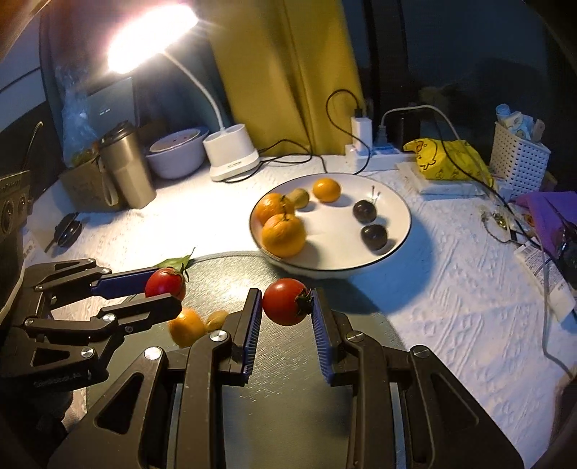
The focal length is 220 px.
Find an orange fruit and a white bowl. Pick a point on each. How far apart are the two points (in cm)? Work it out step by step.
Orange fruit: pixel (283, 230), depth ~ 20.3 cm
White bowl: pixel (177, 155), depth ~ 38.0 cm
Offset in the image plane ~ 26.0 cm
Depth offset = 38.0 - 20.3 = 17.7 cm
Total distance = sqrt(offset in the image plane**2 + depth offset**2) = sqrt(26.0**2 + 17.7**2) = 31.5 cm
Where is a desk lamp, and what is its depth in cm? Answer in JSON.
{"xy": [227, 145], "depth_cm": 40.0}
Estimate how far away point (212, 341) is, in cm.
7.3
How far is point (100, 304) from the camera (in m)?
0.21
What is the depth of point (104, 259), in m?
0.28
